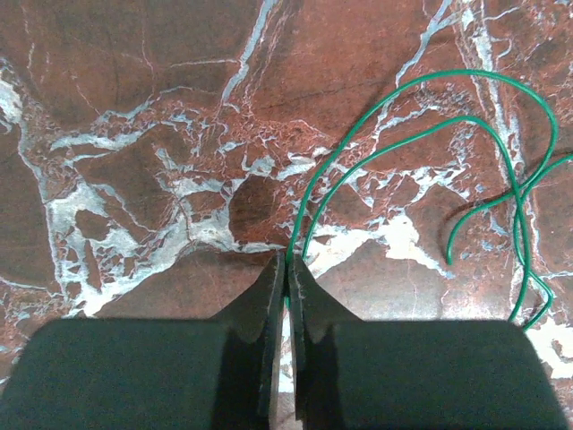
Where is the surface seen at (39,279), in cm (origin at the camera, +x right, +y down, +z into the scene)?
(-10.5, 2.7, 14.6)

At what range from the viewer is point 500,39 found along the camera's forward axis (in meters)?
0.13

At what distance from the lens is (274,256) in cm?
13.4

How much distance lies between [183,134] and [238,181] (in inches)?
1.09

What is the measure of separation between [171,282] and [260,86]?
89mm

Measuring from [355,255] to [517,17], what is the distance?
0.11 meters

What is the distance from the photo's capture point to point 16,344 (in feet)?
0.50

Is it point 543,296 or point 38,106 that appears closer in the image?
point 38,106

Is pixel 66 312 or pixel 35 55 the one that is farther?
pixel 66 312

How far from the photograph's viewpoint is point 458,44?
0.13 meters

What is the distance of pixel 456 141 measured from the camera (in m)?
0.14

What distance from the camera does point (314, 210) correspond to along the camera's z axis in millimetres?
146

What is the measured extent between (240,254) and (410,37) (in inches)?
4.29

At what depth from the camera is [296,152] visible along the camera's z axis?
140 mm

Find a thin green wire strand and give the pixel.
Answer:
(483, 73)

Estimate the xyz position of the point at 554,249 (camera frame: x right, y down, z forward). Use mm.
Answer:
(122, 15, 159)

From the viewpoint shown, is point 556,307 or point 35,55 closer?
point 35,55

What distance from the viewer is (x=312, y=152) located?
0.461ft
